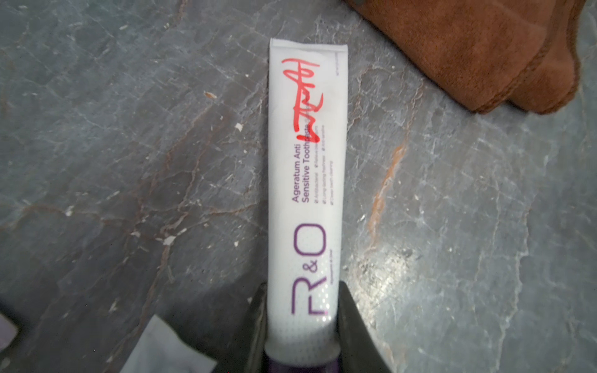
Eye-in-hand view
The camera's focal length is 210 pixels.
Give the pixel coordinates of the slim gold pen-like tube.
not in the image
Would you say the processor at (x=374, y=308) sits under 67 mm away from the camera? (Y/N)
not in view
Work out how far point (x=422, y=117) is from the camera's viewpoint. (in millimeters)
129 mm
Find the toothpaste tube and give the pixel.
(x=307, y=193)
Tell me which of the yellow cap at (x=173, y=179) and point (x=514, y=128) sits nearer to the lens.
not in view
